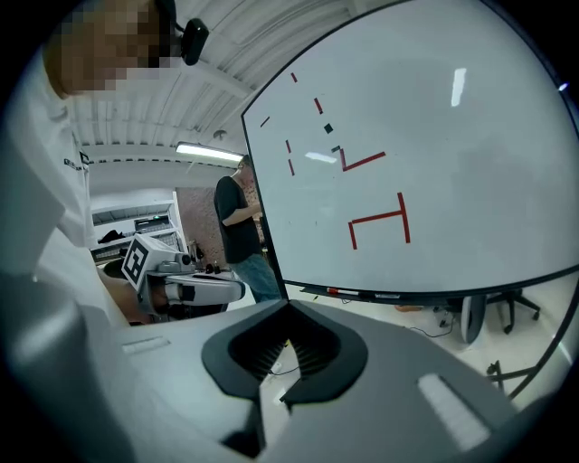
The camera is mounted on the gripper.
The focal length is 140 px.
I'd like to know how much farther the surface at <249, 120> is than the marker at pixel <350, 293> from where the camera is. Reply in plain English. -> That's about 16.1 cm.
Which one is closer up, the surface at <349, 278> or the surface at <364, 161>? Reply in plain English. -> Pretty sure it's the surface at <364, 161>.
From the camera's viewpoint, is the surface at <207, 144> closer in than the surface at <370, 222>? (yes/no) -> No
